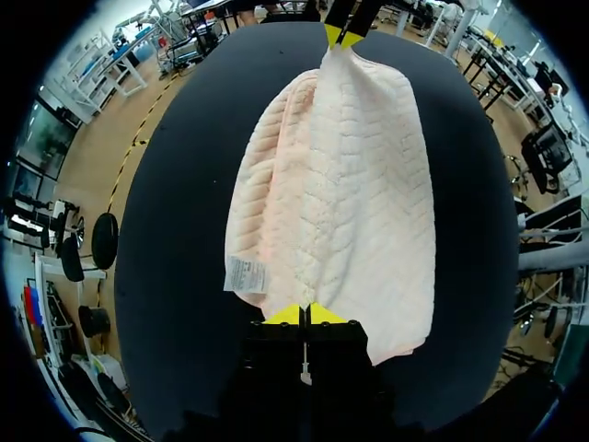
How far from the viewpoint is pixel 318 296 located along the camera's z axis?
122 mm

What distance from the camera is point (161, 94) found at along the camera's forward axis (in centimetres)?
121.7

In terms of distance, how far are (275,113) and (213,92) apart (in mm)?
170

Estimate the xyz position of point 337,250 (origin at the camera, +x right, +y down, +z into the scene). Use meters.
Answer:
(0.024, 0.016, 0.131)

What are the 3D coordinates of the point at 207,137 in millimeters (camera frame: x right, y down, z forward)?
(-127, -121, 220)

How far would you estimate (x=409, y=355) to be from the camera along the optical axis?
0.161 meters

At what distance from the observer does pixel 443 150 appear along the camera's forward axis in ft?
0.693

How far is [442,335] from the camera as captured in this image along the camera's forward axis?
162 mm

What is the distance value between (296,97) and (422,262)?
0.204 metres

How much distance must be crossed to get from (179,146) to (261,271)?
0.218 m

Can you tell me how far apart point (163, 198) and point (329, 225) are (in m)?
0.214

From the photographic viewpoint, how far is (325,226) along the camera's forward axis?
12.9 centimetres

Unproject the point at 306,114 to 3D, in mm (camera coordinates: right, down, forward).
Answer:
(5, -110, 167)

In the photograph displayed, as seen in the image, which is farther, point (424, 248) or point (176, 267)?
point (176, 267)

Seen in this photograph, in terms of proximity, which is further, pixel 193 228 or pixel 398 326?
pixel 193 228

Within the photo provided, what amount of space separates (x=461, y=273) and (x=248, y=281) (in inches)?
9.61

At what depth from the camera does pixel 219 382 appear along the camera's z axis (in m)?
0.156

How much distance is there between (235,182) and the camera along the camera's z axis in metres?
0.204

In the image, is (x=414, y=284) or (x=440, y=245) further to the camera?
(x=440, y=245)

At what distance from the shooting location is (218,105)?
9.16 inches

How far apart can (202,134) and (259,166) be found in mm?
132
